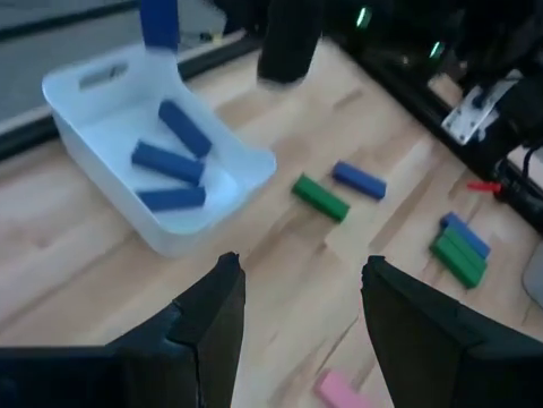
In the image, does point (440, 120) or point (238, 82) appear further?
point (440, 120)

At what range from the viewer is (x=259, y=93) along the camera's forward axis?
52.3 cm

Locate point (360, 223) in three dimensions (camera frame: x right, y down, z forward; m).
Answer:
(0.114, 0.025, 0.470)

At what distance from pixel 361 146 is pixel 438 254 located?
0.607ft

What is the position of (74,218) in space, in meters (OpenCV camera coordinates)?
(-0.190, 0.014, 0.351)

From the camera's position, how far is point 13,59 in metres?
1.388

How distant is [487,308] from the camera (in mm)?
475

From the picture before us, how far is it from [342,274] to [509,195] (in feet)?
1.176

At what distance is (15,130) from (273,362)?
1.106ft

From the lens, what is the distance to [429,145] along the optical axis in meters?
0.601

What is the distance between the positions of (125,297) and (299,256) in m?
0.187

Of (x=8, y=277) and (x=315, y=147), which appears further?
(x=315, y=147)

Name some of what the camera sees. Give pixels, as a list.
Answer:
- white bin (87, 125)

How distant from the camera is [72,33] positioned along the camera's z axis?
155.2cm

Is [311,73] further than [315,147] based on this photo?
Yes

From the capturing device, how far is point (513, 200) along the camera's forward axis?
58.9cm

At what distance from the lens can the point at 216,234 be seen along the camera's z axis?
395mm

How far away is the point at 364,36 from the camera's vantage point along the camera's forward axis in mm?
243
